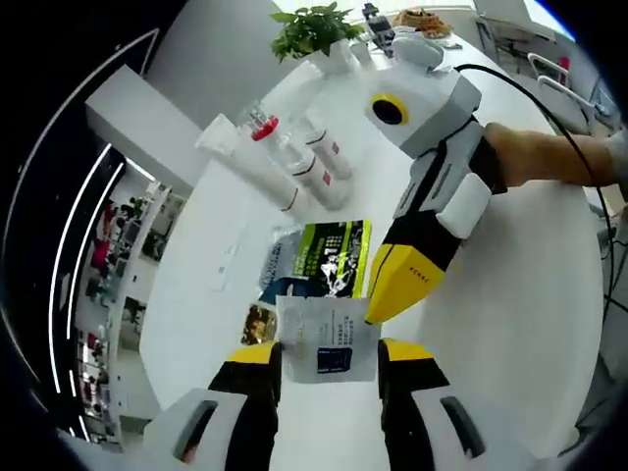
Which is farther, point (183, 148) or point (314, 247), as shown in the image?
point (183, 148)

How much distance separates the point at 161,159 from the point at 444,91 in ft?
7.70

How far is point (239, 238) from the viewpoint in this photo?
380 mm

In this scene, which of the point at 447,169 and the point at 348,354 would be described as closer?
the point at 447,169

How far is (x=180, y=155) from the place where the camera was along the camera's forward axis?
5.368 ft

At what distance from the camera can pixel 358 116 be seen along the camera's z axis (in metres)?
0.36

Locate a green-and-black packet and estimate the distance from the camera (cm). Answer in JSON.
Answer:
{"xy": [334, 258], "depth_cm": 24.8}

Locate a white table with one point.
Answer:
(510, 285)

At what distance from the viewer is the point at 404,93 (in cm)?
8.2

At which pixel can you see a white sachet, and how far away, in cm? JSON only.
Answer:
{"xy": [327, 338], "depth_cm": 10.5}

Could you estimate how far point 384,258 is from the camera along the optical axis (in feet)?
0.34

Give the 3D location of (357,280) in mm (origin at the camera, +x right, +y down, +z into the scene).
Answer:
(37, 36, 222)

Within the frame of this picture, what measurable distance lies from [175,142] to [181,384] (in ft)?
7.37

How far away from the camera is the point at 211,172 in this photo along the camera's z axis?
732 millimetres

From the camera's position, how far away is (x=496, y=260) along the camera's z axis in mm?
147

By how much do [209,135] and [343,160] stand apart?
181 mm

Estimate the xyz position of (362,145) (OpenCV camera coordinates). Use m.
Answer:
(0.065, -0.170, 0.315)

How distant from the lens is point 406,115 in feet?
0.31

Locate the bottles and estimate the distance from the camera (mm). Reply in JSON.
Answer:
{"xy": [294, 162], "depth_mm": 201}

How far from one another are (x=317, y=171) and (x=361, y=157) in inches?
4.70

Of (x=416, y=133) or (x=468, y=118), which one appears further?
(x=416, y=133)
